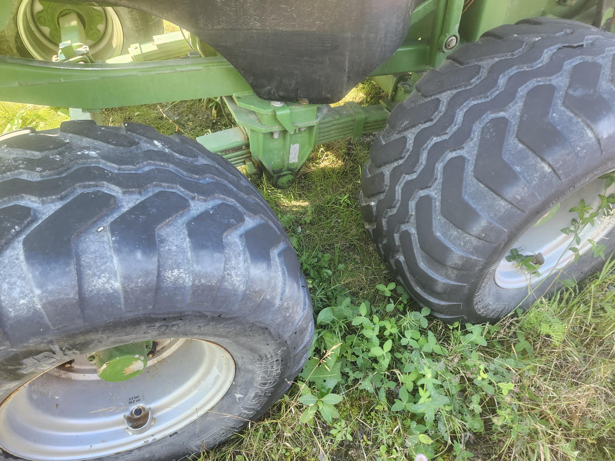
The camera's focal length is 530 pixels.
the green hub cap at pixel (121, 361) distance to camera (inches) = 44
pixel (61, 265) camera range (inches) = 36
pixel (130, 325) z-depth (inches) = 39
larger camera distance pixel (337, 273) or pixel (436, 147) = pixel (337, 273)
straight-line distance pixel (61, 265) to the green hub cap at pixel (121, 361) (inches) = 12
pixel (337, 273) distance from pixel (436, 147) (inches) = 23
